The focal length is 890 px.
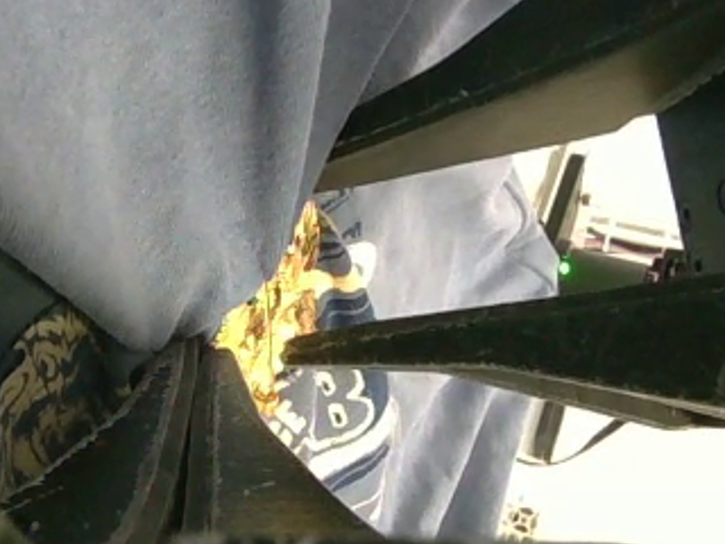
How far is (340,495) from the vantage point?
215 millimetres

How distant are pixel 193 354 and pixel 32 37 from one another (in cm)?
6.0

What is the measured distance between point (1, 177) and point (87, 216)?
0.059 feet

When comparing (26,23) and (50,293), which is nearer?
(26,23)

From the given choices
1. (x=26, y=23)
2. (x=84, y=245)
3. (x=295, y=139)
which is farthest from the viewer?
(x=295, y=139)

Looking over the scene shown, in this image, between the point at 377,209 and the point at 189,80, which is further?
the point at 377,209

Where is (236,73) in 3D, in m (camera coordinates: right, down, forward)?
(-0.018, -0.028, 0.123)

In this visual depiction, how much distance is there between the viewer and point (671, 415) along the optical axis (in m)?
0.146

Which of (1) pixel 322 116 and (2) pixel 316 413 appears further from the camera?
(2) pixel 316 413

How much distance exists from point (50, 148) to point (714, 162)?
116 millimetres

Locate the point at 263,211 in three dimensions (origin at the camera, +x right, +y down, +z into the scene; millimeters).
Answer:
(-15, -9, 137)

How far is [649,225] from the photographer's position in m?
0.936

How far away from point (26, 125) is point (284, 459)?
45 millimetres

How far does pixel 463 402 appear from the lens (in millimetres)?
365

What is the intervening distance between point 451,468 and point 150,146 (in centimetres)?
25.8

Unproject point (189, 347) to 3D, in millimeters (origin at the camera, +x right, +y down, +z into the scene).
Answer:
(-27, 12, 138)

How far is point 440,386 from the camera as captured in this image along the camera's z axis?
13.38 inches

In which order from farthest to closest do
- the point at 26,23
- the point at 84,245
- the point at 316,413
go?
the point at 316,413, the point at 84,245, the point at 26,23

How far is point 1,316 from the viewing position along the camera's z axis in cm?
10.0

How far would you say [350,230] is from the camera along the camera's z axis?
192 millimetres

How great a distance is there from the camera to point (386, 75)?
0.162m

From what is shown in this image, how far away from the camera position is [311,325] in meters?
0.179

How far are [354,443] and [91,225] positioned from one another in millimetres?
120
